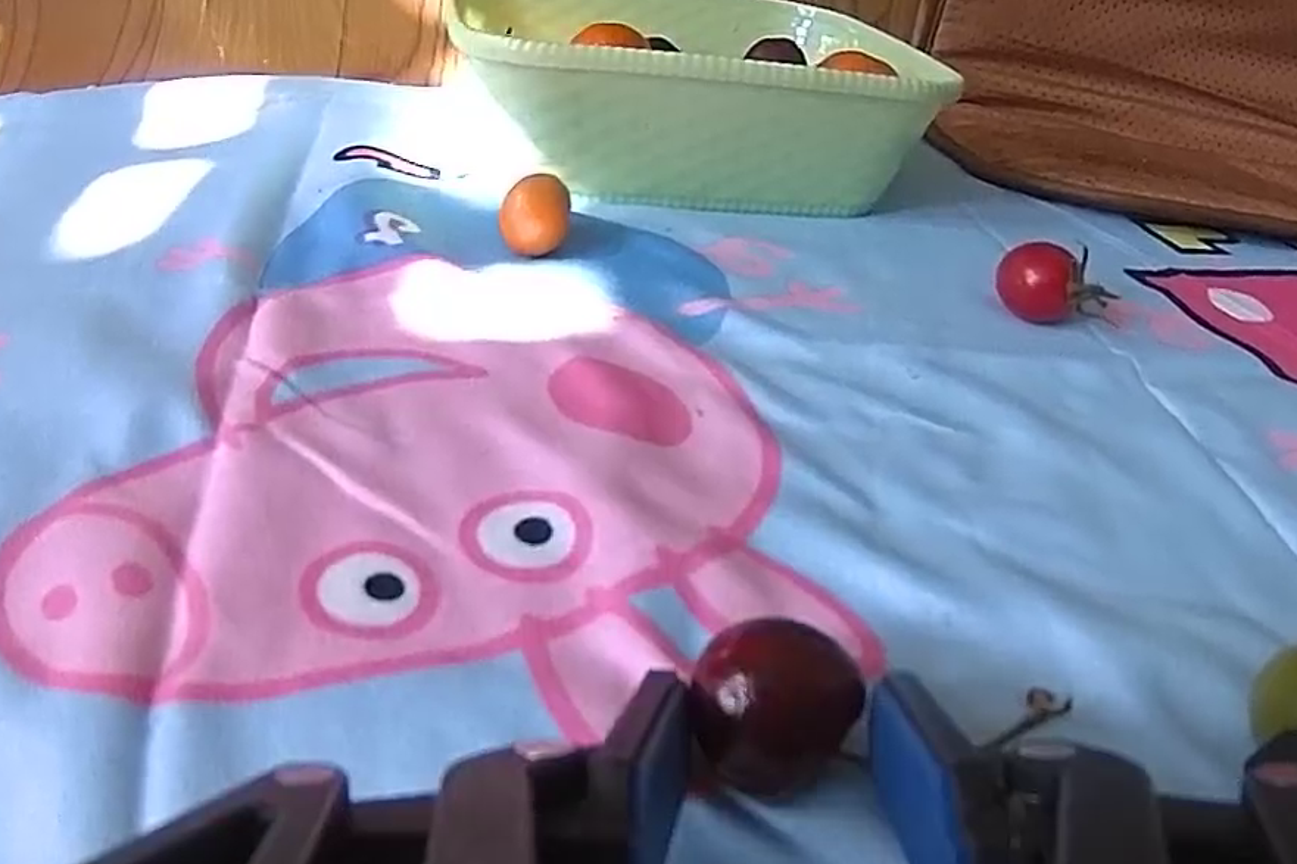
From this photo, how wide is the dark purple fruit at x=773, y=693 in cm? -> 2.4
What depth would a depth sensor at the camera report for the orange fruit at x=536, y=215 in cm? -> 29.3
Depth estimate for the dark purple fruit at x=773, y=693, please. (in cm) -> 15.1
